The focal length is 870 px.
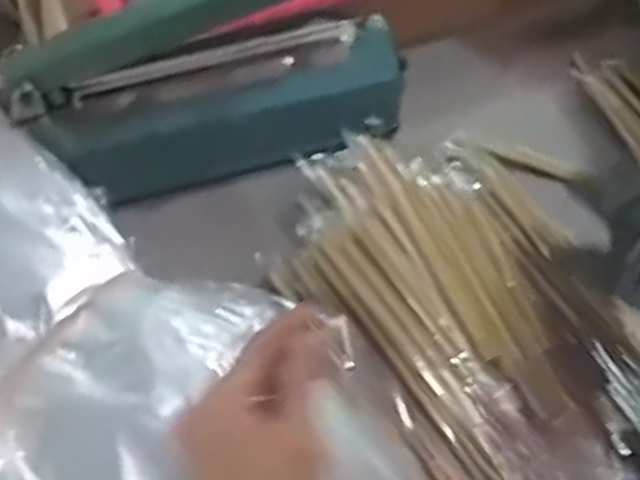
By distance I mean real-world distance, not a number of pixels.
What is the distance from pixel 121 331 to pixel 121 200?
0.168m

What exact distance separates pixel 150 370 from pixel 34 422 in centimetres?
7.2

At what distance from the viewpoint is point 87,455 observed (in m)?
0.458

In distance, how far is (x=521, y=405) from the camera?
54.3cm

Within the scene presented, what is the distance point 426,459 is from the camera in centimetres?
55.6

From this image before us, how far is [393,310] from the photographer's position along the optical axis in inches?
23.00

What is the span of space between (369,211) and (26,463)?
30.0cm

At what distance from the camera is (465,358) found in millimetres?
562

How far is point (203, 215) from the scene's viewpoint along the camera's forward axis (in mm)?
665

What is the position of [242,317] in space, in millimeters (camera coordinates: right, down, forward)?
(-47, 47, 526)

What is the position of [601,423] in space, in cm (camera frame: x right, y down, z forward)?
(17.3, 11.5, 55.2)

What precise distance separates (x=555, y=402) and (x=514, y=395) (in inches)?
0.96

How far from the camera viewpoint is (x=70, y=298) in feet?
1.722

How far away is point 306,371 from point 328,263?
220 mm

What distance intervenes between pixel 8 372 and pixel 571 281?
379 mm

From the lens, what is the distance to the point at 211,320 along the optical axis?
1.703 ft

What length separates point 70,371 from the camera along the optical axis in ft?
1.614

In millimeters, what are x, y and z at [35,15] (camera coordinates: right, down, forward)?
(-417, -323, 1291)
